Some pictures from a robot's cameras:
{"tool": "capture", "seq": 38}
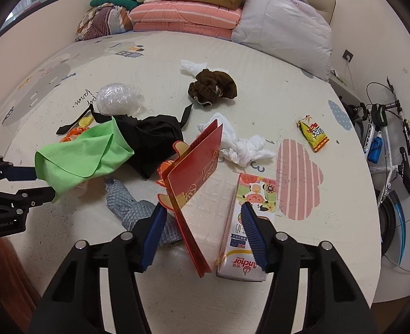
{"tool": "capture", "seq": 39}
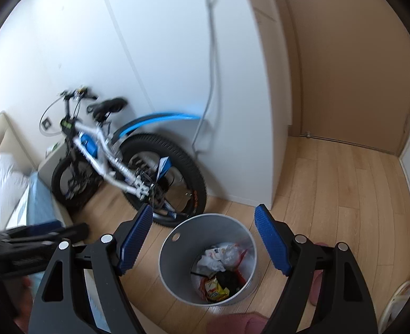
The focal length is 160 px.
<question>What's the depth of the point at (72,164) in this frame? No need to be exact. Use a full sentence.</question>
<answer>The range from the camera to the point at (72,164) is 81 centimeters.</answer>
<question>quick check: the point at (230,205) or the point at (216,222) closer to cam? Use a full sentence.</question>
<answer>Of the two, the point at (230,205) and the point at (216,222), the one nearest the camera is the point at (216,222).</answer>
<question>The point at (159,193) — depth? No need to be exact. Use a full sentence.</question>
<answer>The point at (159,193) sits 57 centimeters from the camera.</answer>
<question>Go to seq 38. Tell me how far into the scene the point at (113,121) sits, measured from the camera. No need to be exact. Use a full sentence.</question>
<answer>Measured from the camera, the point at (113,121) is 16 centimeters away.</answer>
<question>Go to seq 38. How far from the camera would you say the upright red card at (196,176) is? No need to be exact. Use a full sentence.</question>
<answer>Along the camera's viewing axis, the upright red card at (196,176) is 18 centimeters out.</answer>
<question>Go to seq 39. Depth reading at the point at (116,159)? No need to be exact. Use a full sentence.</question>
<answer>The estimated depth of the point at (116,159) from the camera is 56 centimeters.</answer>
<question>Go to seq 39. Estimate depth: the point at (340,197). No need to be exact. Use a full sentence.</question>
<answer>As far as I can tell, the point at (340,197) is 53 centimeters from the camera.</answer>
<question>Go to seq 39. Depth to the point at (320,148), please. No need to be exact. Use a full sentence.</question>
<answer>The estimated depth of the point at (320,148) from the camera is 76 centimeters.</answer>
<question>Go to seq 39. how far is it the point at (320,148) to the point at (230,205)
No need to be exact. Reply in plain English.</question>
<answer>Straight-line distance, the point at (320,148) to the point at (230,205): 61 centimeters.</answer>
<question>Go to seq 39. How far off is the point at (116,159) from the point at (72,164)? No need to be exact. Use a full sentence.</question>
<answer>The direct distance between the point at (72,164) and the point at (116,159) works out to 59 centimeters.</answer>
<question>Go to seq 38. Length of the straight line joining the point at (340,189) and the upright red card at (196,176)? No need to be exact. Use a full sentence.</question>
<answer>Between the point at (340,189) and the upright red card at (196,176), the distance is 29 centimeters.</answer>
